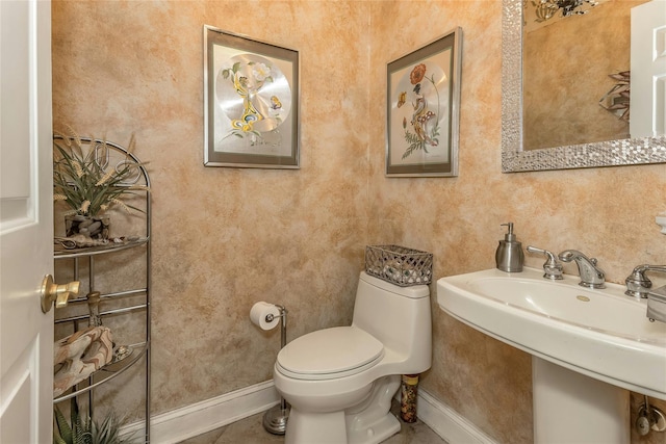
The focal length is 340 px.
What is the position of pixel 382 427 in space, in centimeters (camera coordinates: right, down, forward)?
(23, 97, 159)

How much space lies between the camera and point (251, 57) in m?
1.66

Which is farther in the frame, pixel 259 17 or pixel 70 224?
pixel 259 17

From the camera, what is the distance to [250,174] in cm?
169

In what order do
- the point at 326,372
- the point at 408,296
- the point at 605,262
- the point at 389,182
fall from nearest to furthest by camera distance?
the point at 605,262
the point at 326,372
the point at 408,296
the point at 389,182

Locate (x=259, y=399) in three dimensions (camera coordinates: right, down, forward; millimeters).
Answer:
(-380, 921, 1756)

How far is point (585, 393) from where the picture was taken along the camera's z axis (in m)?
0.88

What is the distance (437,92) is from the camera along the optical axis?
1.59 metres

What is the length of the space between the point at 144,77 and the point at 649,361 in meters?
1.81

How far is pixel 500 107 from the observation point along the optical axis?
1.33 metres

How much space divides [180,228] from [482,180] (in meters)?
1.33

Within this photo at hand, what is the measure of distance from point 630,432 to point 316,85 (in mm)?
1874

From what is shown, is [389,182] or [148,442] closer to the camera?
[148,442]

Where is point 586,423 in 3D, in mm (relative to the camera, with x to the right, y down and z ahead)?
(659, 525, 882)

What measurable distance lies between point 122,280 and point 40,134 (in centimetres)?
99

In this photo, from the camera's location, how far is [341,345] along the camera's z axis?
1498 mm

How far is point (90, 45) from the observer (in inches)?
52.5

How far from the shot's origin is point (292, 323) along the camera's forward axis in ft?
6.06

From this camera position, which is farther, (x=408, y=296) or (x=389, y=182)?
(x=389, y=182)

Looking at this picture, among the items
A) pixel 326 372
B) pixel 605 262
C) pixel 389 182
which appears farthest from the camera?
pixel 389 182

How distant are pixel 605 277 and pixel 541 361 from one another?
0.36m

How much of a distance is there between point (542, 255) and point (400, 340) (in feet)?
2.25

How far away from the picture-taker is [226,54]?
5.22ft
